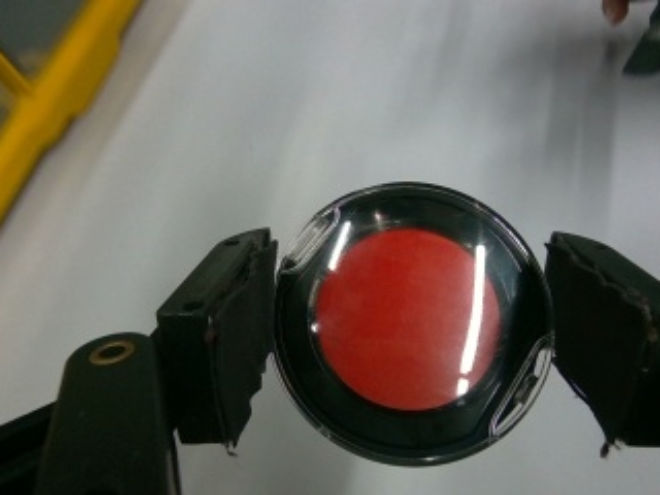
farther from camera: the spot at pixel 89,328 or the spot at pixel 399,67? spot at pixel 399,67
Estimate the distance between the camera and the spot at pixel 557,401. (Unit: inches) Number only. 7.8
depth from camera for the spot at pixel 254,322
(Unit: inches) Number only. 3.3
